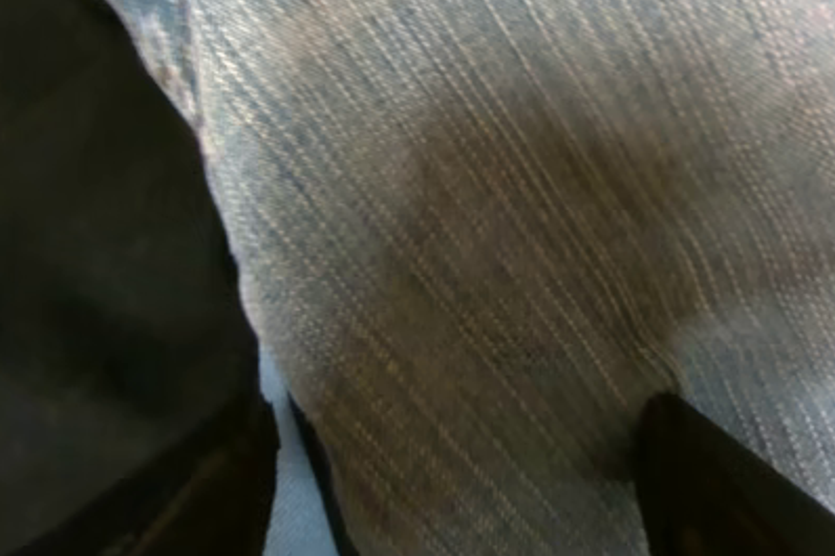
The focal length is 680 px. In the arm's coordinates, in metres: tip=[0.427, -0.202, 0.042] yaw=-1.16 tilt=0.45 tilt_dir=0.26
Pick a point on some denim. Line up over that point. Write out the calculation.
Denim: pixel (643, 80)
Spot straight below the gripper: (451, 431)
Error right in the picture ≈ 0.024 m
Error up in the picture ≈ 0.048 m
Picture right, in the arm's axes = (cos(yaw), sin(yaw)) = (cos(-1.16), sin(-1.16)) = (0.399, -0.917)
Picture up, in the arm's axes = (-sin(yaw), cos(yaw)) = (0.917, 0.399)
Move = error right × picture right + error up × picture up = 0.024 × (0.399, -0.917) + 0.048 × (0.917, 0.399) = (0.054, -0.003) m
Target = tip + move = (0.427, -0.202) + (0.054, -0.003) = (0.481, -0.205) m
Length of the move = √(0.054² + (-0.003)²) = 0.054 m
Lined up before moving (within 0.02 m)? 0.054 ≥ 0.02, so no
